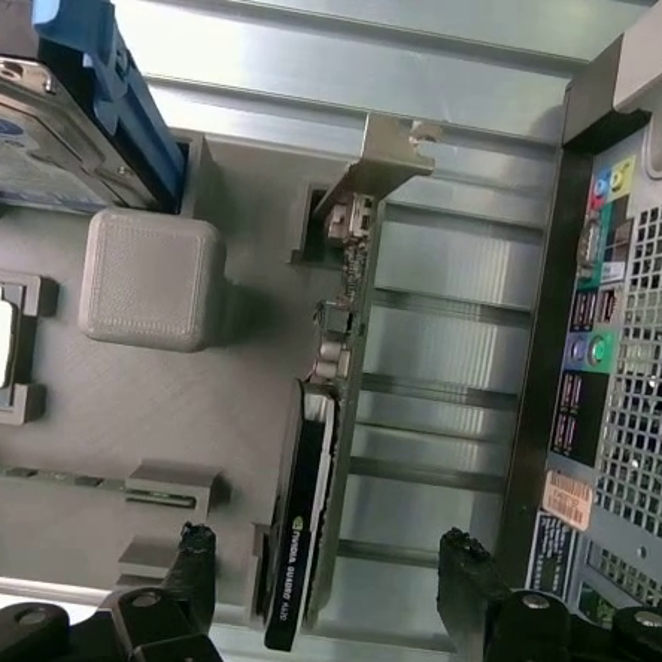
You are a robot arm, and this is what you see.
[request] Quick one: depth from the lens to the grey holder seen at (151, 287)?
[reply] 126 mm.
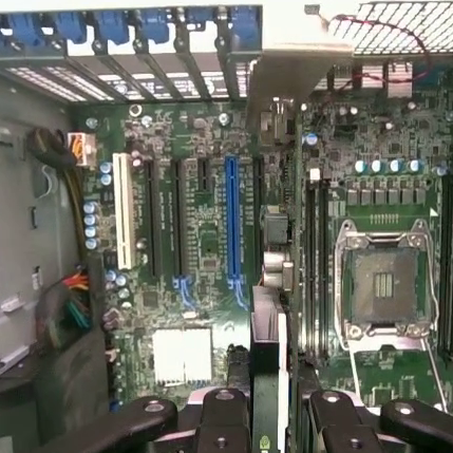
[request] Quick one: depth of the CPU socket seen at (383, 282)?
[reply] 324 mm.
